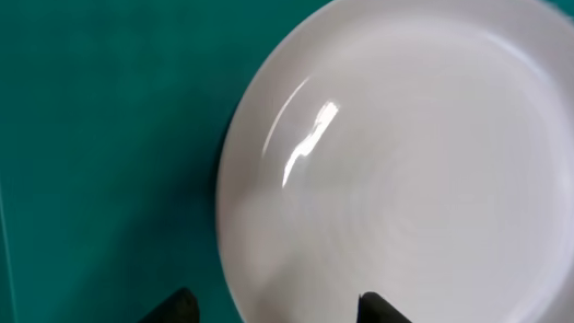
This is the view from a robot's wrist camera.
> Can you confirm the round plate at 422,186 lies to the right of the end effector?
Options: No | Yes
Yes
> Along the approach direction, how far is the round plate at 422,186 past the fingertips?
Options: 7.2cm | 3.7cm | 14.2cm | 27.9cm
7.2cm
